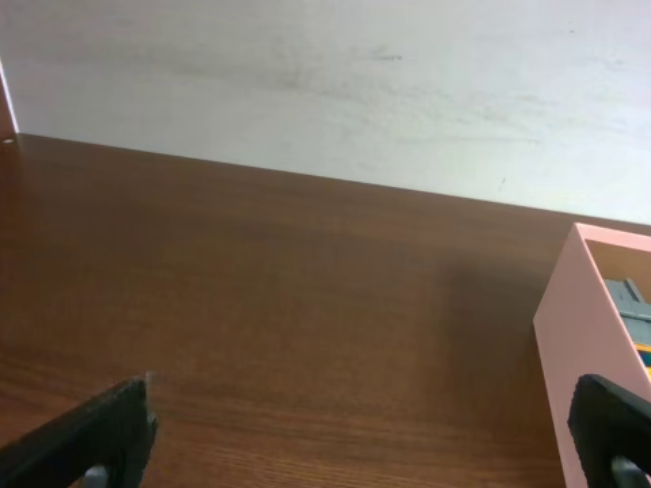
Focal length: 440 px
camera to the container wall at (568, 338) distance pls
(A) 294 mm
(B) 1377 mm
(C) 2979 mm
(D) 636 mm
(A) 294 mm
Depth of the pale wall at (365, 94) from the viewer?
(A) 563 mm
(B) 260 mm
(A) 563 mm
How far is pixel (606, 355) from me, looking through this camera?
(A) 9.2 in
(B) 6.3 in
(A) 9.2 in
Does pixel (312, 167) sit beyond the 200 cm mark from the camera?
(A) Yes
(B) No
(B) No
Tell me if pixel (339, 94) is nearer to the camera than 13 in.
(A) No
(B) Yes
(A) No
